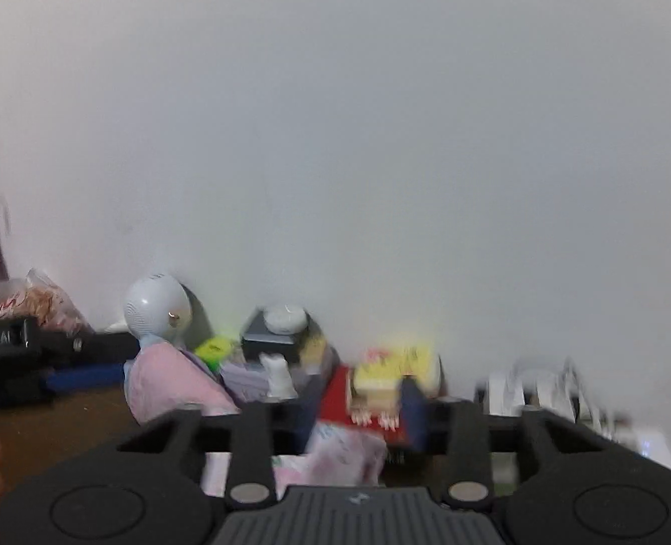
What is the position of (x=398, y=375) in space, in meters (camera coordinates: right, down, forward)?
(0.057, 0.094, 0.332)

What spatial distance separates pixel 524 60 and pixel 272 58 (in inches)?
8.65

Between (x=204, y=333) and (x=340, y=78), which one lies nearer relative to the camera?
(x=340, y=78)

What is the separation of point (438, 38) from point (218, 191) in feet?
0.84

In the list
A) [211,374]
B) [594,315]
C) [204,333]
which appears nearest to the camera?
[594,315]

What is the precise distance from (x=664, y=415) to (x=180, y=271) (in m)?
0.60

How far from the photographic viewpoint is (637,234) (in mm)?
250

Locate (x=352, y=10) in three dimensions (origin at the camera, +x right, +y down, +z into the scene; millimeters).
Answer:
(11, -226, 267)

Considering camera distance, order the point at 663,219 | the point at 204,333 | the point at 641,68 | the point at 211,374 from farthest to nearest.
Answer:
the point at 204,333 → the point at 211,374 → the point at 663,219 → the point at 641,68

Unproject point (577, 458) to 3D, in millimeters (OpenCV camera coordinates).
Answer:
(47, 36, 56)

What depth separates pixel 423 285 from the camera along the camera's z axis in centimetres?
33.9

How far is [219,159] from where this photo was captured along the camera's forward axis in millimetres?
360

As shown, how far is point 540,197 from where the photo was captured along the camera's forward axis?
275 millimetres

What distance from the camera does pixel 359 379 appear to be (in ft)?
1.11

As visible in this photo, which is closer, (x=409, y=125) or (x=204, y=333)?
(x=409, y=125)

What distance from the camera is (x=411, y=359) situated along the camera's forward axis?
345 mm

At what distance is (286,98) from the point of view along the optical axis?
317 millimetres

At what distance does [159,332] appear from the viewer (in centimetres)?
38.1

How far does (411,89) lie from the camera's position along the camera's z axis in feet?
0.92

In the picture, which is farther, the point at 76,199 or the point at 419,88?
the point at 76,199

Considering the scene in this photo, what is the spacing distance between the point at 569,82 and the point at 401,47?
0.14 m

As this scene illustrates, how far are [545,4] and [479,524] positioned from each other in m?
0.34

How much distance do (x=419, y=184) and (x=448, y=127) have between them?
0.180 ft
